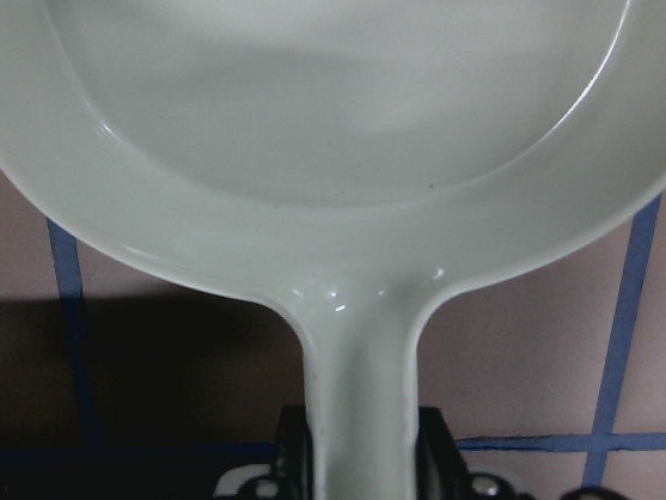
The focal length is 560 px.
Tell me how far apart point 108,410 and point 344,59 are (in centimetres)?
18.5

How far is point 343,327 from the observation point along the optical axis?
0.151 metres

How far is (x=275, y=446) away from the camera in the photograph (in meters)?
0.137

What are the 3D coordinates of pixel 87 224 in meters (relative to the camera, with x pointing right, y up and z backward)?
(-0.069, 0.007, -0.156)

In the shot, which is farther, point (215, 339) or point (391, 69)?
point (215, 339)

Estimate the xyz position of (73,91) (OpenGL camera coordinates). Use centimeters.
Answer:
(-9.2, 5.6, -19.4)

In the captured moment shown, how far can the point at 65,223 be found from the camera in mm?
151

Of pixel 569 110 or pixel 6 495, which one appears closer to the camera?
pixel 569 110

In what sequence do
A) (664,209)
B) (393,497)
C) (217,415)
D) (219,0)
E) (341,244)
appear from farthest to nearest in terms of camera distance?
(217,415)
(664,209)
(219,0)
(341,244)
(393,497)

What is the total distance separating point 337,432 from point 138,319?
12.7 centimetres

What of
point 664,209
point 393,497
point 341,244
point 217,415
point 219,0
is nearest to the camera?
point 393,497

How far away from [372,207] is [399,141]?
0.027 metres

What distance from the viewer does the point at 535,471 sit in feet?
0.896

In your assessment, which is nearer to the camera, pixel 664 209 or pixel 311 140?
pixel 311 140

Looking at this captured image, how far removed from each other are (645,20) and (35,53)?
0.199 m

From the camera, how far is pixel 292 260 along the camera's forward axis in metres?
0.166

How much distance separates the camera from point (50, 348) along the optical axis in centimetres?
24.0

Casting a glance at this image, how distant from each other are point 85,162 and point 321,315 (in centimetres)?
9.4

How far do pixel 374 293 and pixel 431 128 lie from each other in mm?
79

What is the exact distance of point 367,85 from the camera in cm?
20.7

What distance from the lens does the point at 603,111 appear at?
0.188 m

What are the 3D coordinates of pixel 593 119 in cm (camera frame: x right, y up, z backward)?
(8.9, 4.5, -19.1)

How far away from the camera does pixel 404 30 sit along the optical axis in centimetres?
20.3
